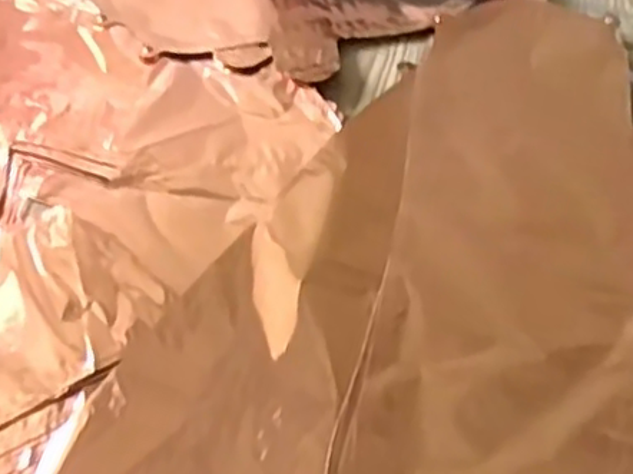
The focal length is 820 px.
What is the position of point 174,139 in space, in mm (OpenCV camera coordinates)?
(-86, -59, 495)

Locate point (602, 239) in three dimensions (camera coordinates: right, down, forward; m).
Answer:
(0.153, 0.001, 0.442)

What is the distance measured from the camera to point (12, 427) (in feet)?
1.30

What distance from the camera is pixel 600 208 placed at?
45.4 cm

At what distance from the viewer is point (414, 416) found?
0.39m

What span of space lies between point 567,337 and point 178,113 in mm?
263

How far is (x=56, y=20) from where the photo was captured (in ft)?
1.84

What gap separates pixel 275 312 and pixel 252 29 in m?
0.21

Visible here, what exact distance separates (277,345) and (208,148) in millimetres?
139

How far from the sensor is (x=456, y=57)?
52.2cm

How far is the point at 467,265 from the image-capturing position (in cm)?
43.5

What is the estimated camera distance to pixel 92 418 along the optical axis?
0.40m

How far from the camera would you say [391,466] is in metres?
0.37

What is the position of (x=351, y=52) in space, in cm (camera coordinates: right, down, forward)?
(2.2, -12.0, 52.9)

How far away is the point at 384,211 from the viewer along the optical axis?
1.496ft

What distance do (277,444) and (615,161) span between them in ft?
0.82
